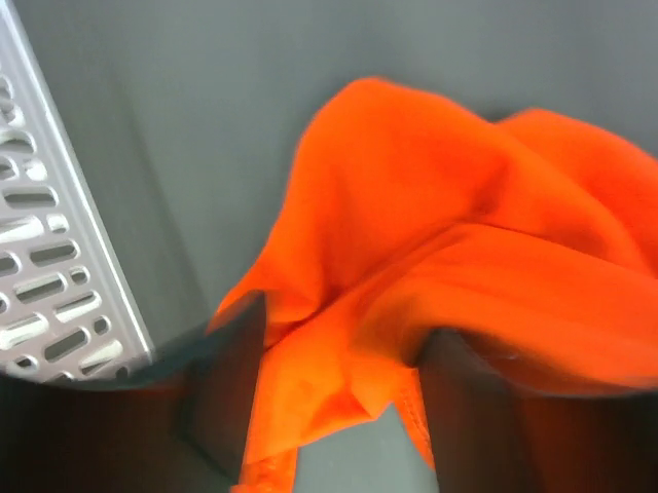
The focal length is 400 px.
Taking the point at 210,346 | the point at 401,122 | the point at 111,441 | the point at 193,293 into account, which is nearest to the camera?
the point at 111,441

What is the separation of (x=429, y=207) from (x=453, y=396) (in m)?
0.099

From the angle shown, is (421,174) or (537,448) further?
(421,174)

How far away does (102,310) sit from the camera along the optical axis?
187 mm

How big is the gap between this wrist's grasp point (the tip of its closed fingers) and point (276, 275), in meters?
0.033

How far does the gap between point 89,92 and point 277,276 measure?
0.415ft

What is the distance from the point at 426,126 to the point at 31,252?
17.2 cm

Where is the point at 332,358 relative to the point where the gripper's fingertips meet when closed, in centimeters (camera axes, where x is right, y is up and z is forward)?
(-0.2, -2.7, 1.7)

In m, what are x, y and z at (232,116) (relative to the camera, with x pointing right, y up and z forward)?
(-0.047, 0.061, 0.186)

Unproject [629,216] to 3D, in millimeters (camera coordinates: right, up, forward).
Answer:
(115, 12, 154)

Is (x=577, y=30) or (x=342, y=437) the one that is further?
(x=342, y=437)

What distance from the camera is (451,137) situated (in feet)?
0.502

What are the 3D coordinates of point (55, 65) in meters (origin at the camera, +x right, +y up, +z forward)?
(-0.131, 0.086, 0.187)

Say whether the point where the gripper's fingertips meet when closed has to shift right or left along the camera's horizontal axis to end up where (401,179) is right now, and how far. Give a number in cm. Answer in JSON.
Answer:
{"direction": "right", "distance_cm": 2.6}

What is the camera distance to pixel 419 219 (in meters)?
0.165

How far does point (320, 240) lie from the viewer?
172 millimetres

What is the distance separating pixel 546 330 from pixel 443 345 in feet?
0.189

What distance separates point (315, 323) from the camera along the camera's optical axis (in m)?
0.170

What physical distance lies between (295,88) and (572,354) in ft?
0.499

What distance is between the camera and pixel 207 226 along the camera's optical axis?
0.640ft

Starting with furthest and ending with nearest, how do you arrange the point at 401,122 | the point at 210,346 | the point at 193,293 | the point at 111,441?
1. the point at 193,293
2. the point at 401,122
3. the point at 210,346
4. the point at 111,441

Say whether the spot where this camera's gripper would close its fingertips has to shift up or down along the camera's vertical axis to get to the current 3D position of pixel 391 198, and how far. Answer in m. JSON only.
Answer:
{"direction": "up", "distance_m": 0.039}

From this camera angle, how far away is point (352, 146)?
164mm

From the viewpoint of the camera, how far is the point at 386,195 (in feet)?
0.542

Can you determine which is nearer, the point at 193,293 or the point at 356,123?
the point at 356,123

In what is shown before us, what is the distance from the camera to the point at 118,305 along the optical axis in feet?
0.640

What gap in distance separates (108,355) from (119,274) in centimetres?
4.0
